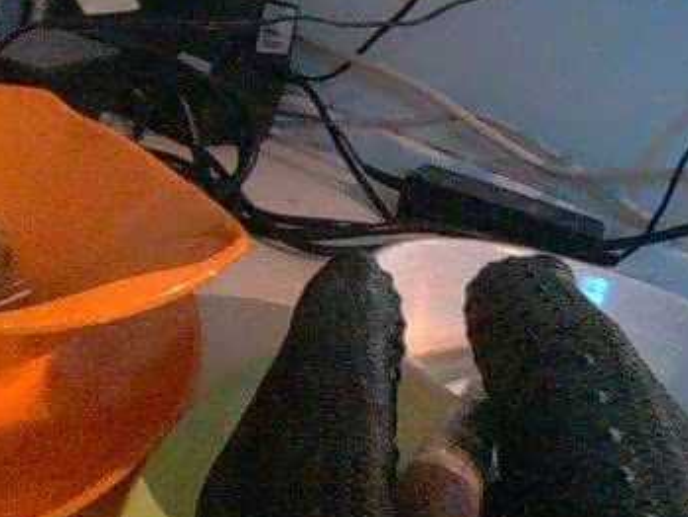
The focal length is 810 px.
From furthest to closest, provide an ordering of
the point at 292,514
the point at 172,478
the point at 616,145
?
the point at 616,145, the point at 172,478, the point at 292,514

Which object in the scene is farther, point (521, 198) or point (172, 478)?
point (521, 198)

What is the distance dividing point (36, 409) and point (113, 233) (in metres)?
0.072

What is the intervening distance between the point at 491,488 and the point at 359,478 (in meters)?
0.017

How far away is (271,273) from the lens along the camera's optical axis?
384 mm

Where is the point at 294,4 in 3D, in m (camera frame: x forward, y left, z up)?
(0.562, 0.035, 0.181)

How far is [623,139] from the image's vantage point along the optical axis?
49.4cm

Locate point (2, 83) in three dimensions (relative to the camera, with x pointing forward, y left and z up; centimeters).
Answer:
(33.0, 14.1, 7.2)

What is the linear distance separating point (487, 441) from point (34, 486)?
14.9 cm

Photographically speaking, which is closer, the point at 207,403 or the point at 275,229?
the point at 207,403

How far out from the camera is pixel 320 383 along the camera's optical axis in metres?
0.073

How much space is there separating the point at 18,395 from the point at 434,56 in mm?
397

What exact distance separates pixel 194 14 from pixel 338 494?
1.644 ft

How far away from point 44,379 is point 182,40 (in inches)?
13.12

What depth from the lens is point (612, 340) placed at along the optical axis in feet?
0.253

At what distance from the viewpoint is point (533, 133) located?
0.524 metres

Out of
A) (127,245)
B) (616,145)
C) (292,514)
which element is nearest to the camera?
(292,514)

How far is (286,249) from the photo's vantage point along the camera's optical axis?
416mm

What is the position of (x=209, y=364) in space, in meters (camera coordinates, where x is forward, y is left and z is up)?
(0.284, 0.047, -0.037)

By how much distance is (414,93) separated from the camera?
0.559 m

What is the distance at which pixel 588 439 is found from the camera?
0.213 ft

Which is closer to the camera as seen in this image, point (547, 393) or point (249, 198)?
point (547, 393)

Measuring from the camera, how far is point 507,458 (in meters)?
0.074
